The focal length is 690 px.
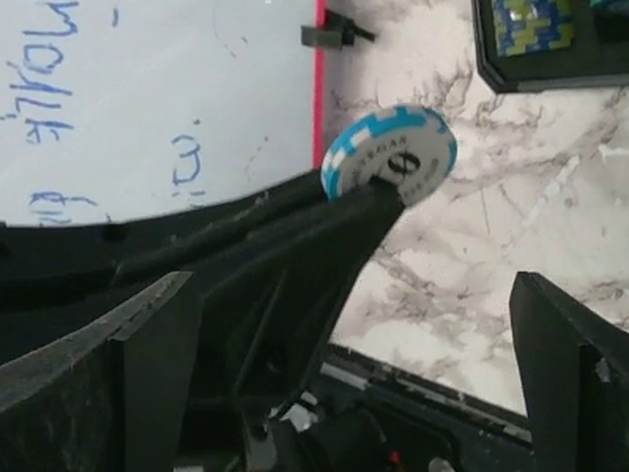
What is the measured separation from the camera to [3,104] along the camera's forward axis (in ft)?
1.682

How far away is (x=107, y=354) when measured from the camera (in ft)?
0.341

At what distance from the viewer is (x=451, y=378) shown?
0.496 metres

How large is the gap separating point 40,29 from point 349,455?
387 millimetres

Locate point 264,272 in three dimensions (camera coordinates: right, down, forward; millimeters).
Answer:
(-14, 10, 196)

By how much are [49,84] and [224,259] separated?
1.194 feet

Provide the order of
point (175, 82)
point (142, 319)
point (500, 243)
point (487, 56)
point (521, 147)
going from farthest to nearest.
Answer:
point (175, 82) → point (500, 243) → point (521, 147) → point (487, 56) → point (142, 319)

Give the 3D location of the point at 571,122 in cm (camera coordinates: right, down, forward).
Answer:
(13.9, -6.1, 35.6)

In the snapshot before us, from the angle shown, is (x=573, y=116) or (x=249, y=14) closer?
(x=573, y=116)

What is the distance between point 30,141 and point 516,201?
358mm

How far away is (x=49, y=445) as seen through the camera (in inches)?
3.39

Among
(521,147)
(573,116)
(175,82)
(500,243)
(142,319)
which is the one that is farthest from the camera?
(175,82)

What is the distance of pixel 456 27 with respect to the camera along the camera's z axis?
40.6 cm

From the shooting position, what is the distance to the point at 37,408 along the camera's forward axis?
0.084 meters

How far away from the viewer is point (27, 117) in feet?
1.694

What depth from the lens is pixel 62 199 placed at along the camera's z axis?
55.3 centimetres

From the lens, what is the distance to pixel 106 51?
48.4 cm

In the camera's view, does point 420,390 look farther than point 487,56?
Yes

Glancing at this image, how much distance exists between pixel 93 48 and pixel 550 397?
445 mm

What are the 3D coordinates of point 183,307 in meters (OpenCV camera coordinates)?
(-0.025, 0.014, 0.139)

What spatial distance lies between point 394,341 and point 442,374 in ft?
0.171

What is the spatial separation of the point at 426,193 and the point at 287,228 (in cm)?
4.3
